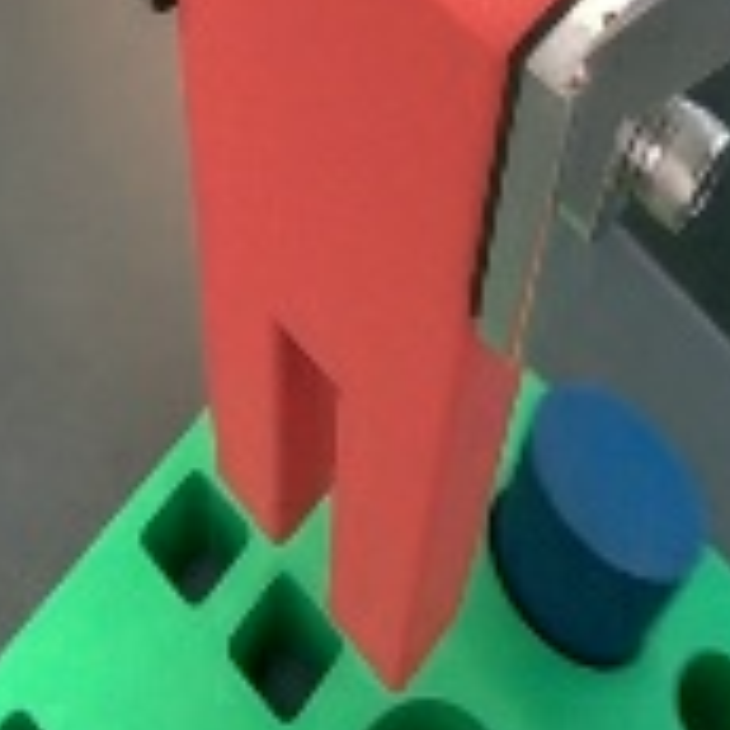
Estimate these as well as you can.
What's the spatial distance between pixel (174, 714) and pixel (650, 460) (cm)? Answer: That's roughly 14.8 centimetres.
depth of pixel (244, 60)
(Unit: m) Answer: About 0.149 metres.
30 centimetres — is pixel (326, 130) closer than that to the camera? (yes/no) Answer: yes
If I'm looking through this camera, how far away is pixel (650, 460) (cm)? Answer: The camera is 28.1 centimetres from pixel (650, 460).
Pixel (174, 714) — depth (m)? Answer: 0.293 metres or so.
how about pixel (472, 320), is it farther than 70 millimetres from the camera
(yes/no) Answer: yes
